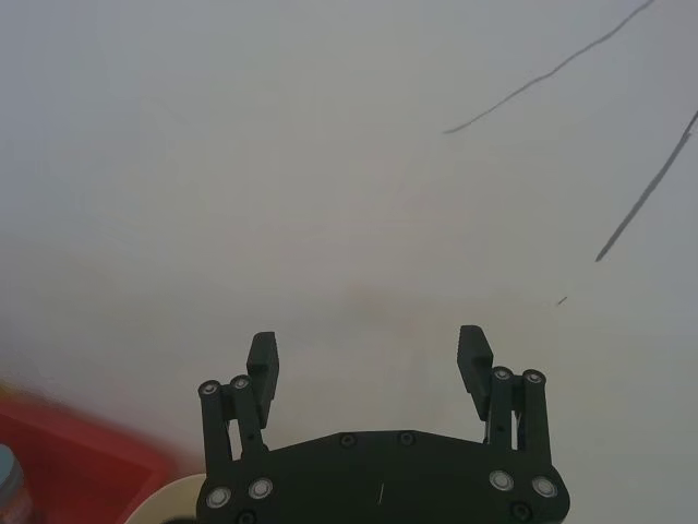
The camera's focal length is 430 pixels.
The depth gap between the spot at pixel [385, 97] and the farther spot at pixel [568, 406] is 0.05 metres.
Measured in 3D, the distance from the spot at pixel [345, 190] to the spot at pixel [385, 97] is 0.04 metres.
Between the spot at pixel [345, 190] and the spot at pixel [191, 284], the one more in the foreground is the spot at pixel [345, 190].
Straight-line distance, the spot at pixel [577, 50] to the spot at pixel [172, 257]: 0.22 metres.
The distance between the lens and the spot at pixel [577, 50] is 0.15 metres.
